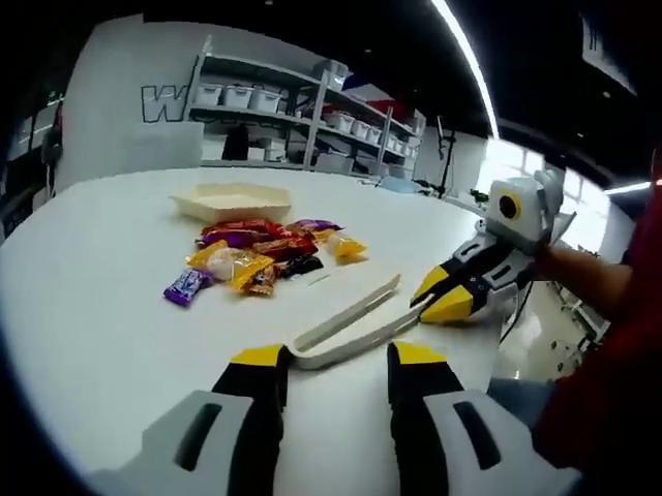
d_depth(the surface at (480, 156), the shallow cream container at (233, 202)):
3.7 m
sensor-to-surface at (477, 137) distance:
4.0 m
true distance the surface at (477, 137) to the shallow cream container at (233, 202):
5.8 m
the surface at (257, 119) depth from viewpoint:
2.1 m
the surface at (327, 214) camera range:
0.4 m
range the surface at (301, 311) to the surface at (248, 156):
2.5 m
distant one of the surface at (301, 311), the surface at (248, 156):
the surface at (248, 156)
